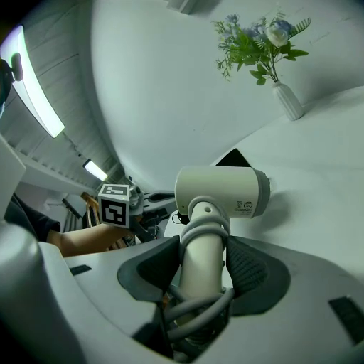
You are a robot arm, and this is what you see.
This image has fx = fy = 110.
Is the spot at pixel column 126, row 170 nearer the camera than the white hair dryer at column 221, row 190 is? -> no
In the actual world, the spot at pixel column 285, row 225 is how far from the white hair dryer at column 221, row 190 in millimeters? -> 118 mm
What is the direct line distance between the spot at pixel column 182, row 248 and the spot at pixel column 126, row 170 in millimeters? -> 3308 mm
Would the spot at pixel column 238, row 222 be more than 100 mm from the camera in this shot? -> yes
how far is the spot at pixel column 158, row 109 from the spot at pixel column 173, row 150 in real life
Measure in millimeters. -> 368 mm
